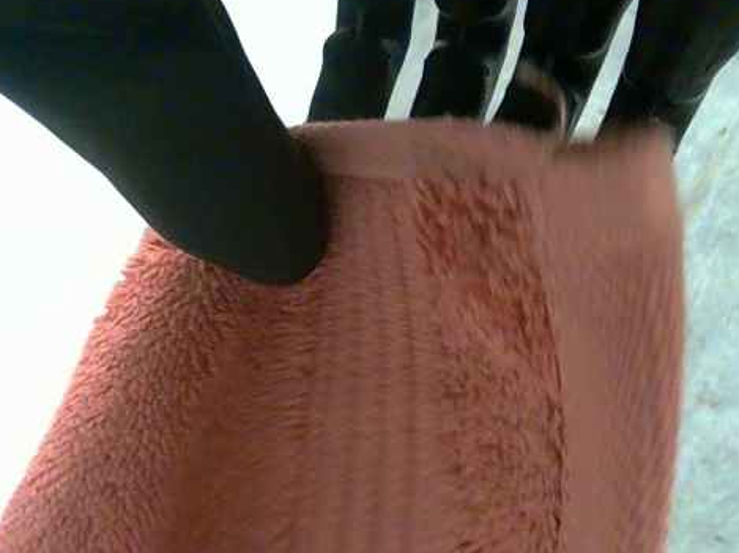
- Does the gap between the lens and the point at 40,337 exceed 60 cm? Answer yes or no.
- yes
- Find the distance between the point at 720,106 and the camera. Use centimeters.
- about 63.5 cm
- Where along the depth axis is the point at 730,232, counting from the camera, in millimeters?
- about 602 mm
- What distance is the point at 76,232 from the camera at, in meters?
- about 0.770 m
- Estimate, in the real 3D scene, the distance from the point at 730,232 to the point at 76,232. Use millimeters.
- about 735 mm
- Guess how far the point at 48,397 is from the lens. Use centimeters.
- about 82.0 cm
